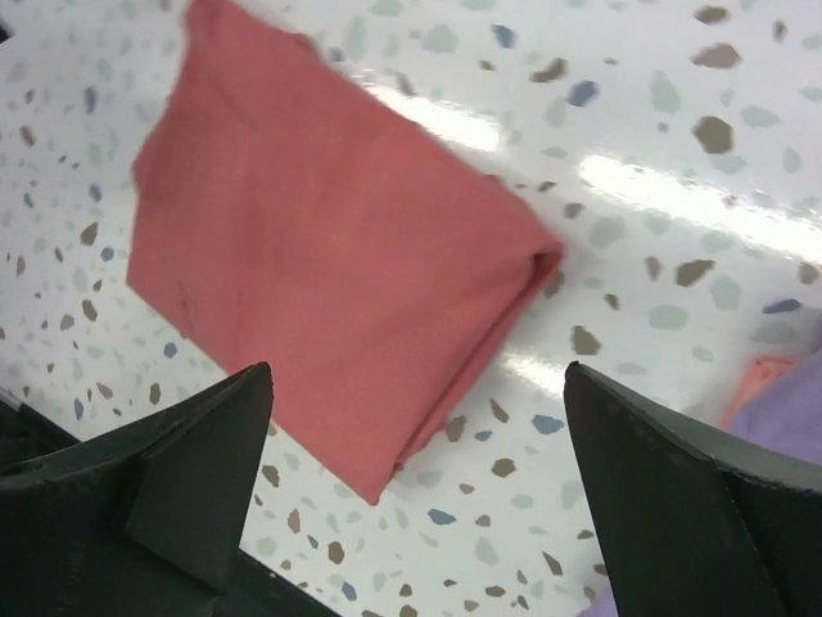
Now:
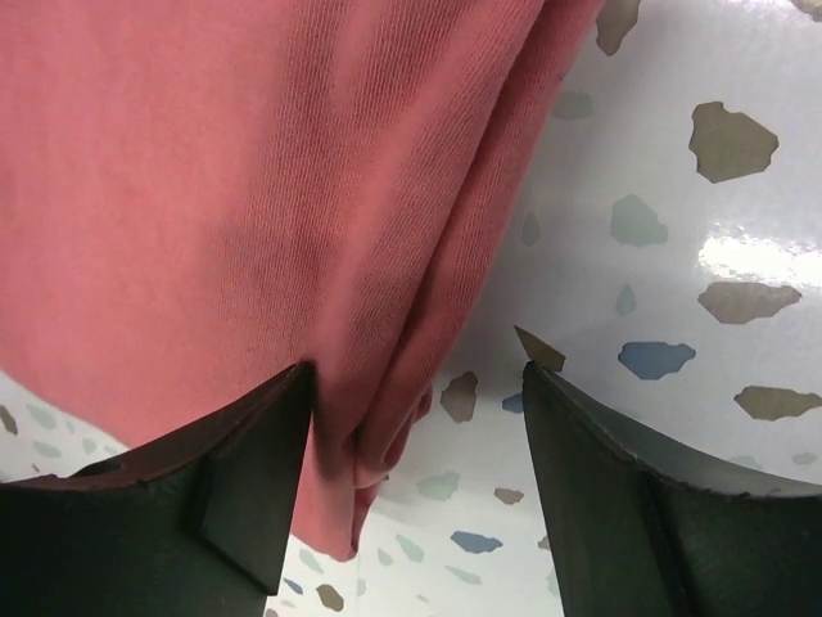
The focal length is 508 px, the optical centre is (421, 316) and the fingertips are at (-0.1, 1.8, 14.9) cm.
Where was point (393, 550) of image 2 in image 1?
[390, 518]
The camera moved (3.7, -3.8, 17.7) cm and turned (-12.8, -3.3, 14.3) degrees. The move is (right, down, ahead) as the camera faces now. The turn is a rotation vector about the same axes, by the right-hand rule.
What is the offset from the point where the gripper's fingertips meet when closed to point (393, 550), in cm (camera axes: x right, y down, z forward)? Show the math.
In image 1: (390, 518)
Lens distortion: small
Without the rotation = (390, 518) rotated by (12.8, 3.3, -14.3) degrees = (454, 394)
Shift in y = 394 - 550 = -156 px
Pixels from centre = 394 - 316 = 78 px
Depth = (focal length * move down - pixels from centre * move ahead) / shift = (508 * (-3.8) - 78 * 17.7) / (-156) = (-1930.4 - 1380.6) / (-156) = -3311 / (-156) = 21.2 cm
Right of the camera = (x - centre x) * depth / focal length = (393 - 421) * 21.2 / 508 = -1.2 cm
Down from the camera = (y - centre y) * depth / focal length = (550 - 316) * 21.2 / 508 = 9.8 cm
From the fingertips = (right, down, depth) - fingertips = (-1.2, 9.8, 21.2) - (-0.1, 1.8, 14.9) = (-1.1, 8.0, 6.3) cm
If I closed now, would that point be between the fingertips? no
